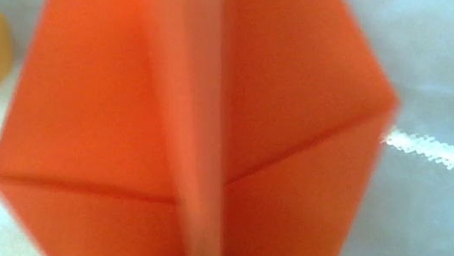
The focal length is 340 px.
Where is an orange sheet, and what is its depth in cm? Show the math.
Position in the image: (202, 78)
Edge pixels: (28, 57), (366, 183)
Size in pixels = √((366 - 28)² + (183 - 57)²) = 361 px
Actual size ≈ 9.5 cm
Distance = focal length · actual size / size in pixels = 340 · 9.5 / 361 = 8.9 cm
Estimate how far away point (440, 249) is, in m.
0.08
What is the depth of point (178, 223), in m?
0.10
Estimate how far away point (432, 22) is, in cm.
7.6
